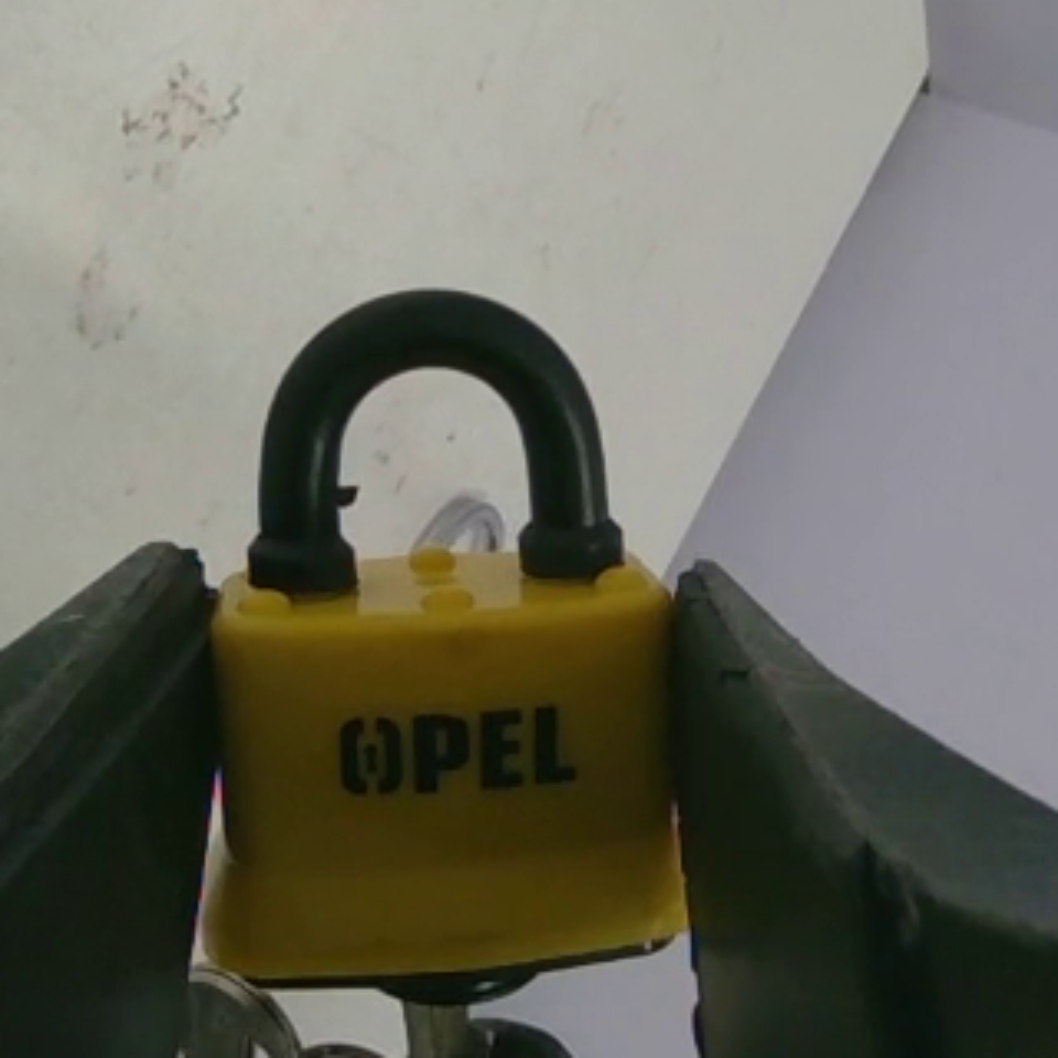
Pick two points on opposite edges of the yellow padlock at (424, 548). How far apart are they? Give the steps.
Real size: about 6.4 cm
Opposite edges: (411, 292), (448, 982)
Size in pixels = sqrt((448 - 411)^2 + (982 - 292)^2) = 691 px
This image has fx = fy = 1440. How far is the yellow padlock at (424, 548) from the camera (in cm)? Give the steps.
Distance = focal length * real size / size in pixels = 1440 * 6.4 / 691 = 13.3 cm
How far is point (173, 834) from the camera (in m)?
0.119
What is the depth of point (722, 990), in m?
0.100
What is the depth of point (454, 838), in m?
0.131
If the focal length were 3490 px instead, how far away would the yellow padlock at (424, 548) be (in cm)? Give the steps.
Distance = focal length * real size / size in pixels = 3490 * 6.4 / 691 = 32.3 cm
